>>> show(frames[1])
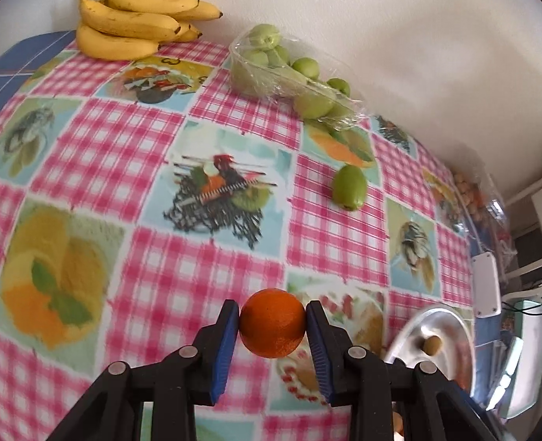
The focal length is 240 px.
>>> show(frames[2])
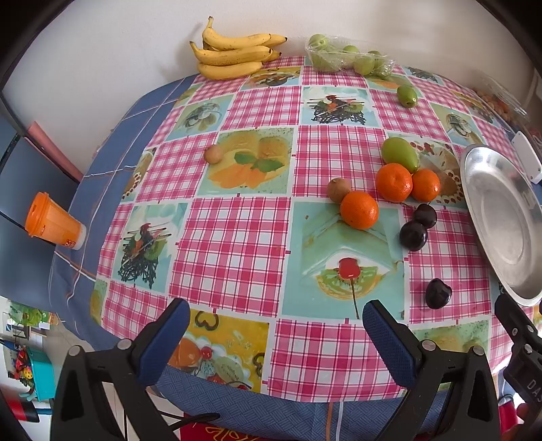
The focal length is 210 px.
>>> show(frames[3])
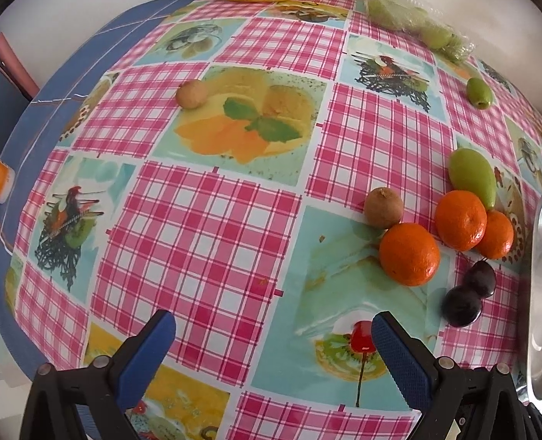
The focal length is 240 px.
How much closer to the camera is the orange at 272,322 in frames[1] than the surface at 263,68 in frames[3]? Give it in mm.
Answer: 86 millimeters
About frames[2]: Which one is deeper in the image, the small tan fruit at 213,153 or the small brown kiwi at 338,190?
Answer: the small tan fruit
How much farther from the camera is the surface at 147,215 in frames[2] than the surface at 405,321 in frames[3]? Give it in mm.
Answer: 133 millimeters
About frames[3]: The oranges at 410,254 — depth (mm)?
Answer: approx. 105 millimeters
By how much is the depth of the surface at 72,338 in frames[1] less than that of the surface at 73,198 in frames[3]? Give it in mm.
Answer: 44 millimeters
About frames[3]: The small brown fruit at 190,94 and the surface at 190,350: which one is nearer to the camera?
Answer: the surface at 190,350
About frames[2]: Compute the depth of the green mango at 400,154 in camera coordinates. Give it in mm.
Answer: approx. 181 millimeters
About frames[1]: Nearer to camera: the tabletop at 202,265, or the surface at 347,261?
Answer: the tabletop at 202,265
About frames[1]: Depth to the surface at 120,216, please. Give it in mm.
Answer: approx. 161 millimeters
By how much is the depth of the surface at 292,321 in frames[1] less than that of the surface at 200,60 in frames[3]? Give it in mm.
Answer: 94 millimeters
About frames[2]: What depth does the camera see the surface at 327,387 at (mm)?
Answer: approx. 141 millimeters
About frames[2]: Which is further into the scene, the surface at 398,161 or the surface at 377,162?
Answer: the surface at 377,162
